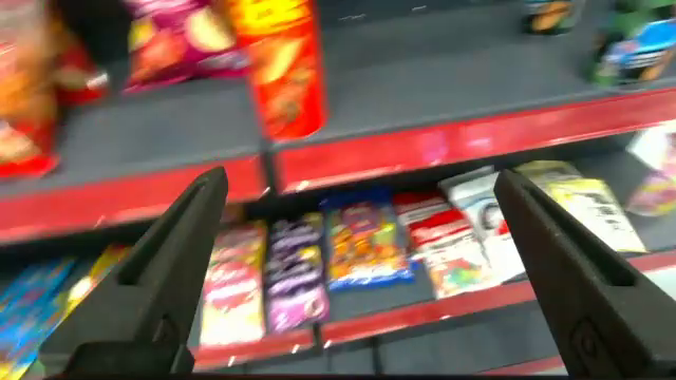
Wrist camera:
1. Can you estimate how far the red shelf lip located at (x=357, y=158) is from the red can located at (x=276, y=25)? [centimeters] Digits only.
13.8
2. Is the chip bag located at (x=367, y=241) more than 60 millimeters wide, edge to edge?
yes
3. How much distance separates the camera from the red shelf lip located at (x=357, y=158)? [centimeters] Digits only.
34.0
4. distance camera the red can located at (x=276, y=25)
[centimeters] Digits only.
26.9
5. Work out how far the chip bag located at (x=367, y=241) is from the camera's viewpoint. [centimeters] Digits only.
71.3
